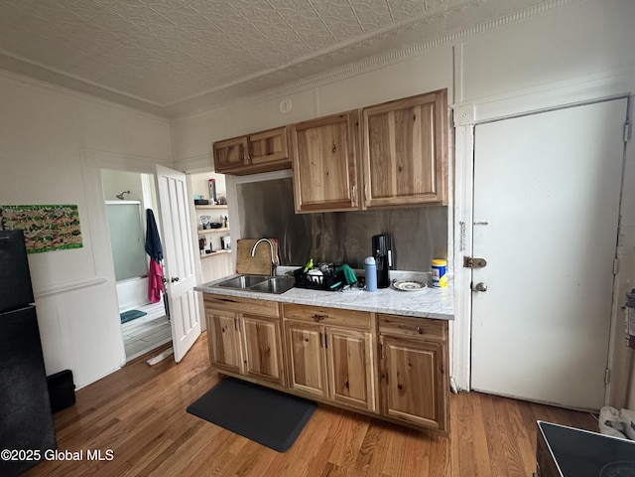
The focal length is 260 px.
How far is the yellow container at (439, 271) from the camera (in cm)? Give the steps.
Endpoints: (438, 258), (439, 287)
Physical size ≈ 22.1 cm
Size in pixels = √((439 − 438)² + (287 − 258)²) = 29 px
Depth = focal length × physical size / size in pixels = 260 × 22.1 / 29 = 198.1 cm
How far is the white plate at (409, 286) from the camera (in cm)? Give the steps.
Endpoints: (392, 286), (426, 286)
Physical size ≈ 26.9 cm
Size in pixels = 426 − 392 = 34 px
Depth = focal length × physical size / size in pixels = 260 × 26.9 / 34 = 205.7 cm
